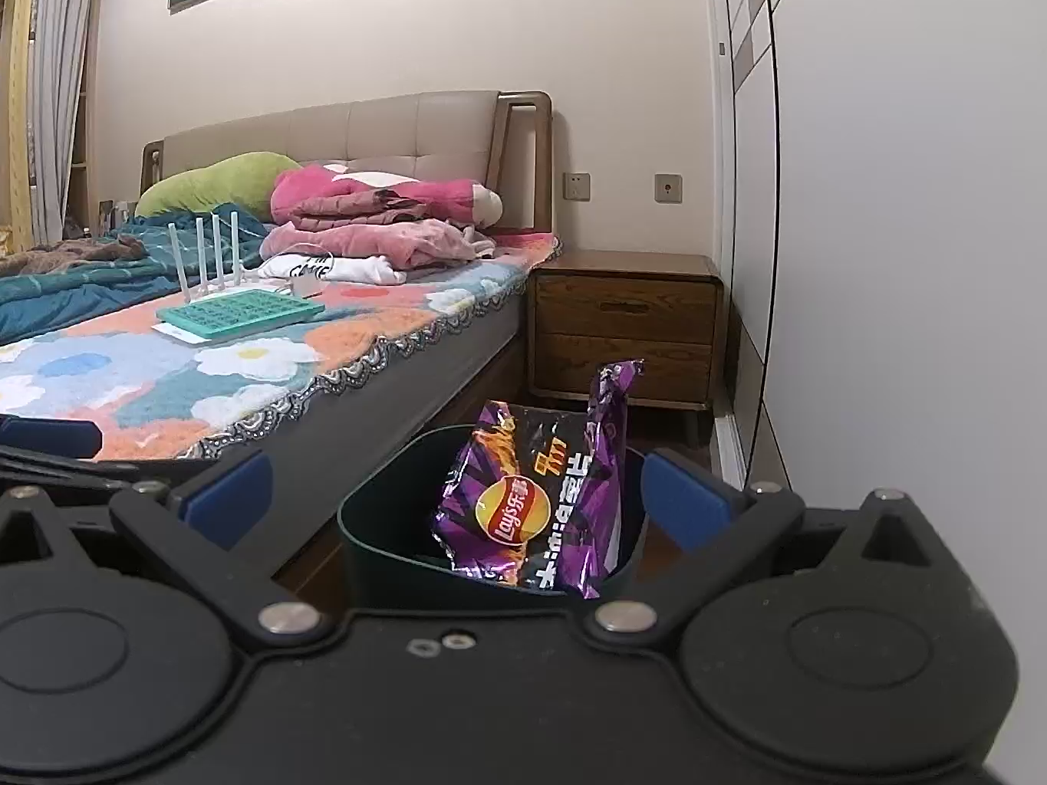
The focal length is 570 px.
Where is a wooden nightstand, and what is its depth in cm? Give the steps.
Location: (627, 328)
Opposite edges: (528, 321), (721, 335)
Apparent size = √((721 - 528)² + (335 - 321)²) = 194 px
Physical size ≈ 48.4 cm
Distance = focal length · physical size / apparent size = 570 · 48.4 / 194 = 142.2 cm
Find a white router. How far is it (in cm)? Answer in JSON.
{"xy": [182, 277], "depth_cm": 92.0}
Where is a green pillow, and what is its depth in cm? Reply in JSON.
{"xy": [220, 179], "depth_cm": 168.3}
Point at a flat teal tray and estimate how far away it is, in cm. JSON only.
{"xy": [239, 316], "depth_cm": 78.7}
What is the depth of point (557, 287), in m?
1.387
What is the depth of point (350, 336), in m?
0.752
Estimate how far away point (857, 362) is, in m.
0.397
